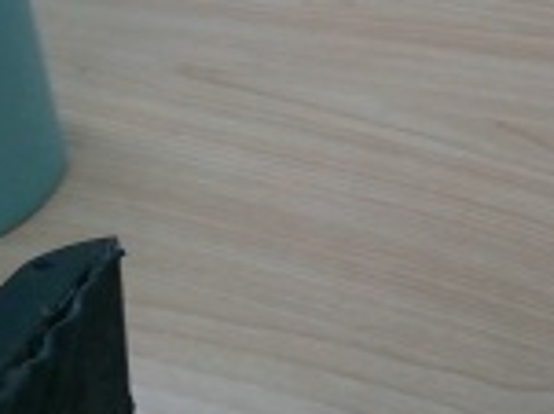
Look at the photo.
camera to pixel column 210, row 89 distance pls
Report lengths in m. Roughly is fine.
Around 0.29 metres.

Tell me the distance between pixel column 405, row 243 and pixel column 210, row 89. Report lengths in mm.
Around 98 millimetres.

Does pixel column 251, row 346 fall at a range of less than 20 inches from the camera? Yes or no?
Yes.

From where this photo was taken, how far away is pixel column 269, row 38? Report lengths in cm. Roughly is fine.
Around 30 centimetres.

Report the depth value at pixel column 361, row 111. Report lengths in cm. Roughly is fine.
Around 27 centimetres.

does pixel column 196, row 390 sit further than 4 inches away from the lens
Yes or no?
Yes.

